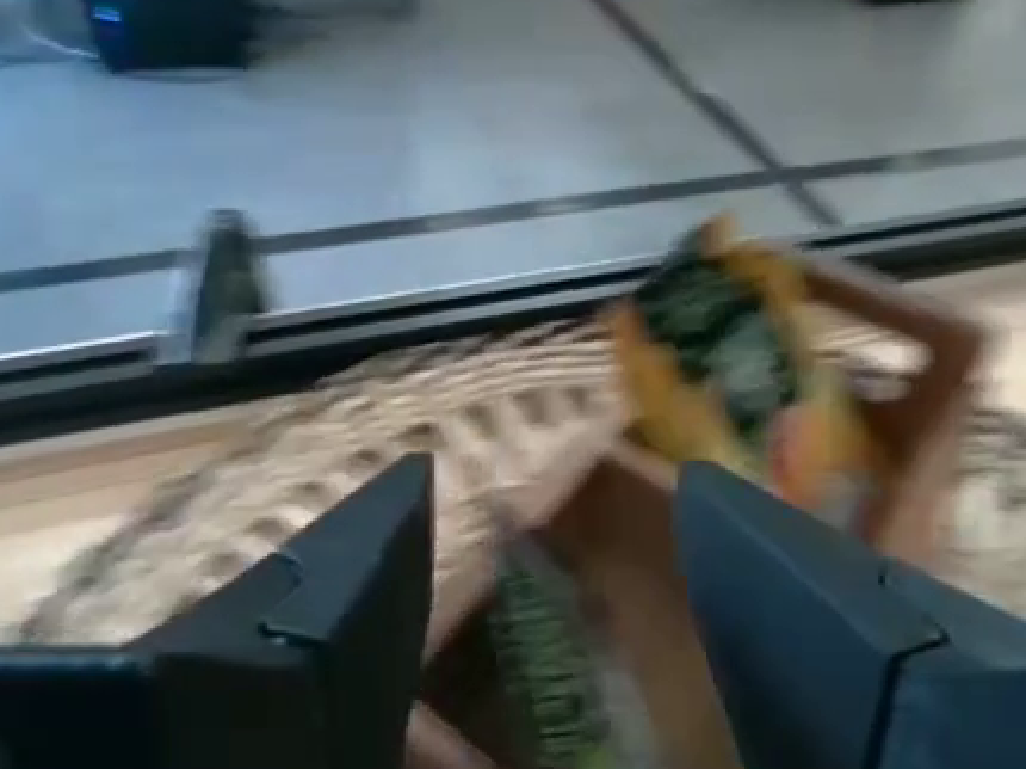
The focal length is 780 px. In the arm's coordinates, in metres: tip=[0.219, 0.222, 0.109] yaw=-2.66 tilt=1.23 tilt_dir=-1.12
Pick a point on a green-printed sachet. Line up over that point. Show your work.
Green-printed sachet: pixel (717, 357)
Where the gripper would land: (531, 694)
Gap right in the image ≈ 0.046 m
Gap up in the image ≈ 0.075 m
Image right, in the arm's axes = (cos(yaw), sin(yaw)) = (cos(-2.66), sin(-2.66)) = (-0.886, -0.463)
Image up, in the arm's axes = (-sin(yaw), cos(yaw)) = (0.463, -0.886)
Move = gap right · image right + gap up · image up = 0.046 · (-0.886, -0.463) + 0.075 · (0.463, -0.886) = (-0.006, -0.088) m
New position = tip + move = (0.219, 0.222) + (-0.006, -0.088) = (0.213, 0.134) m
Length of the move = √((-0.006)² + (-0.088)²) = 0.088 m
Lined up before the move (within 0.02 m)? 0.088 ≥ 0.02, so no
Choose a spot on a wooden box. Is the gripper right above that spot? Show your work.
Wooden box: pixel (943, 385)
Where the gripper would land: (531, 694)
Gap right in the image ≈ 0.111 m
Gap up in the image ≈ 0.082 m
Image right, in the arm's axes = (cos(yaw), sin(yaw)) = (cos(-2.66), sin(-2.66)) = (-0.886, -0.463)
Image up, in the arm's axes = (-sin(yaw), cos(yaw)) = (0.463, -0.886)
Move = gap right · image right + gap up · image up = 0.111 · (-0.886, -0.463) + 0.082 · (0.463, -0.886) = (-0.060, -0.124) m
New position = tip + move = (0.219, 0.222) + (-0.060, -0.124) = (0.159, 0.098) m
Length of the move = √((-0.060)² + (-0.124)²) = 0.138 m
Lined up (within 0.02 m)? 0.138 ≥ 0.02, so no
